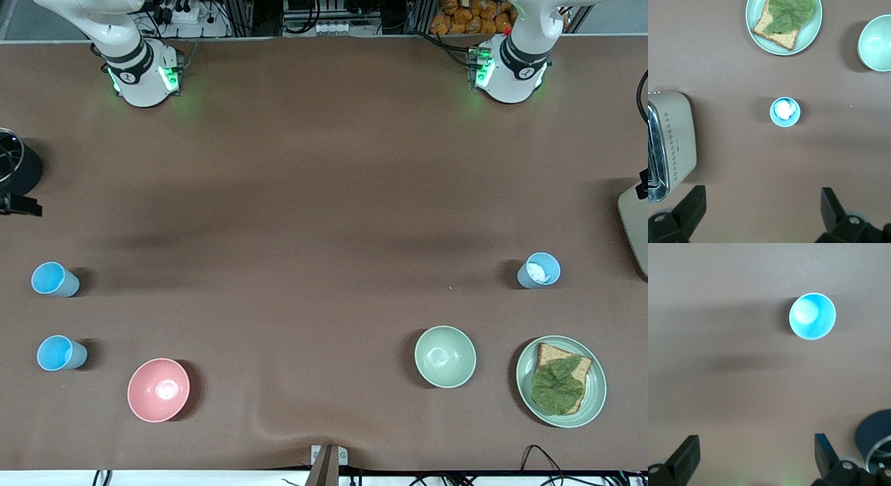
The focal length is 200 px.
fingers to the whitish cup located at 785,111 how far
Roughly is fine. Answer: 15 in
